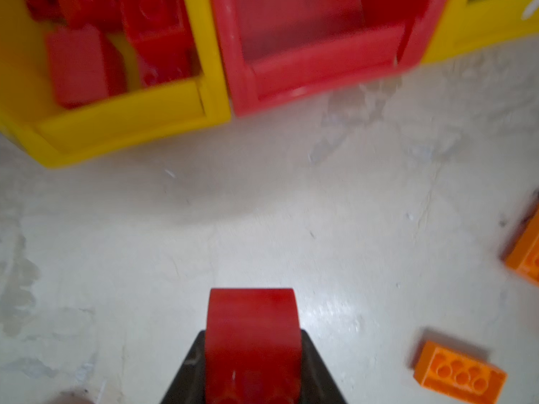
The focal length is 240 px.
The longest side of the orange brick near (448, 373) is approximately 2.7 inches.
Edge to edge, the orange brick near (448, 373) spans 1.3 inches.
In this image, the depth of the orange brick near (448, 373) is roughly 7.4 inches.
